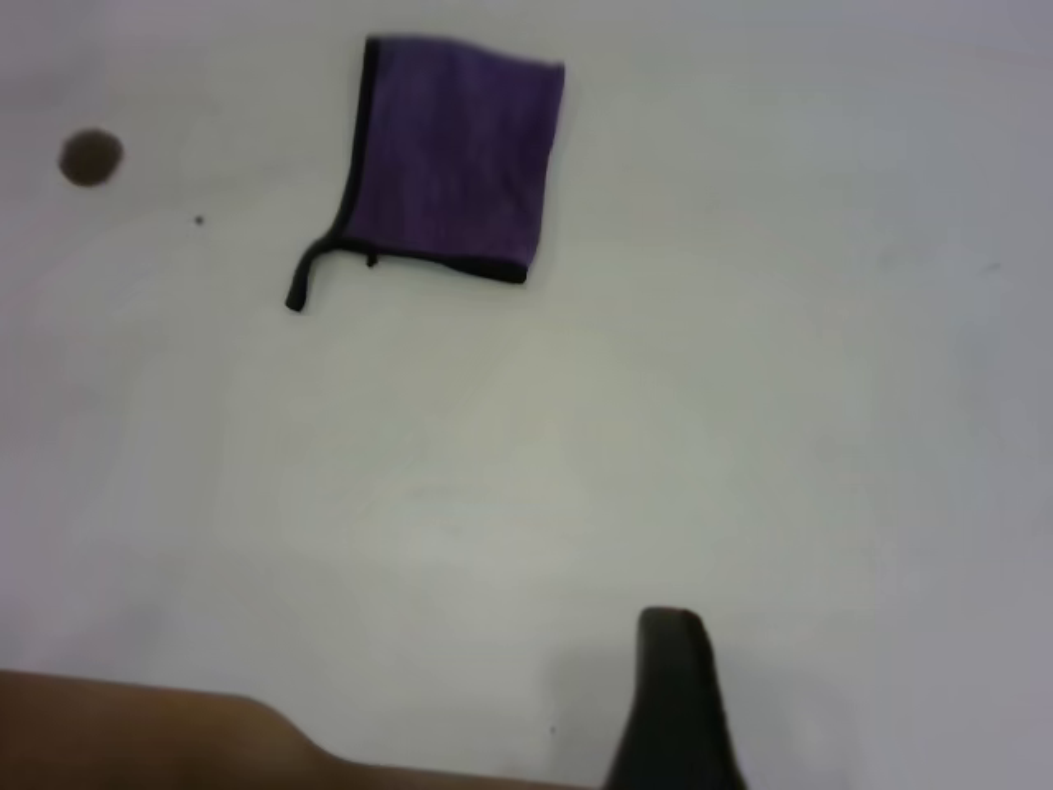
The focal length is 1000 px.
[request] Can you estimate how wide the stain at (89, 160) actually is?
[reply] 3.2 cm
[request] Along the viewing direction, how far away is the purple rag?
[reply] 54.6 cm
